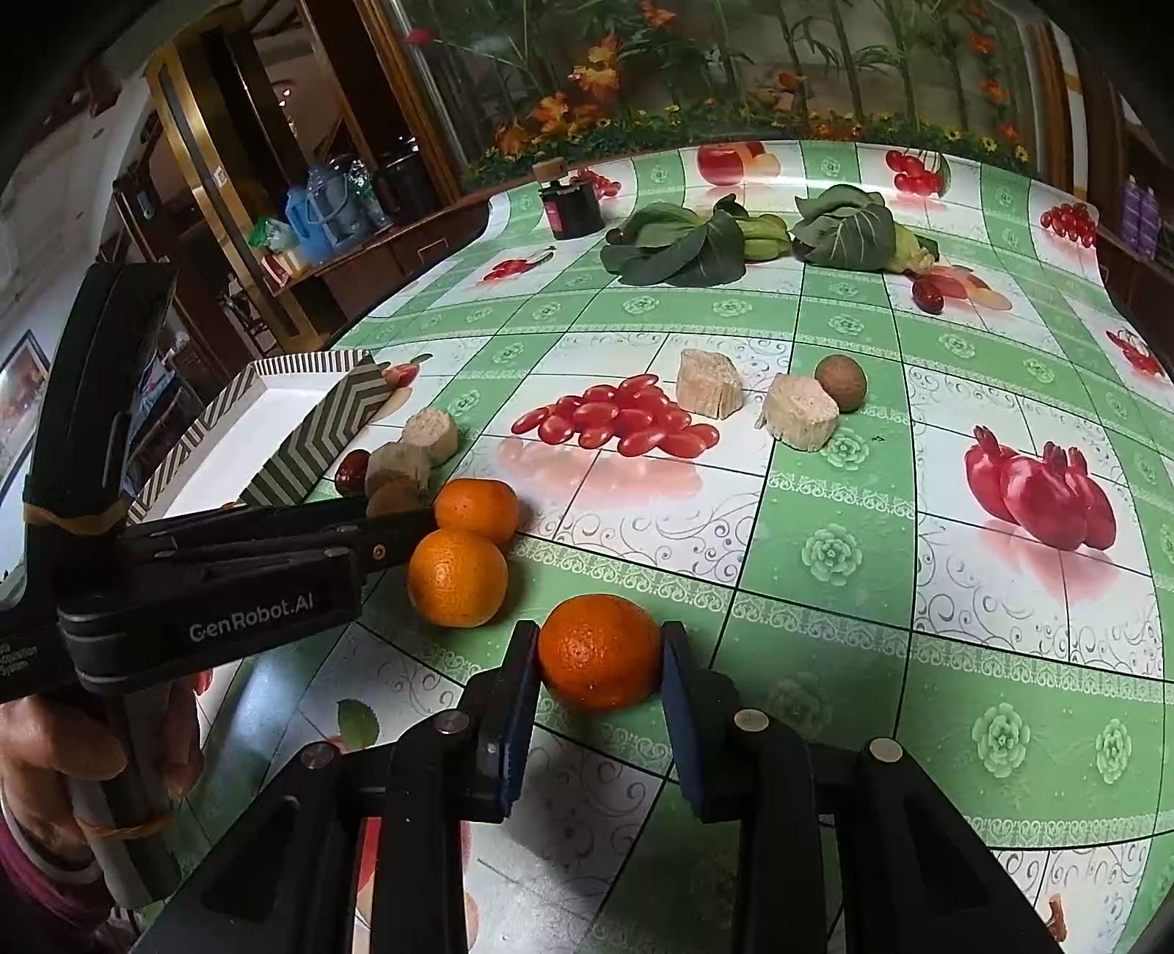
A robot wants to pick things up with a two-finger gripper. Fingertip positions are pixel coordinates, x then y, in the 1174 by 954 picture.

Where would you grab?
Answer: [[710, 451], [729, 346]]

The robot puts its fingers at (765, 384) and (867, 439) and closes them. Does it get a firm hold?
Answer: Yes

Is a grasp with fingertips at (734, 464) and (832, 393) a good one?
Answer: No

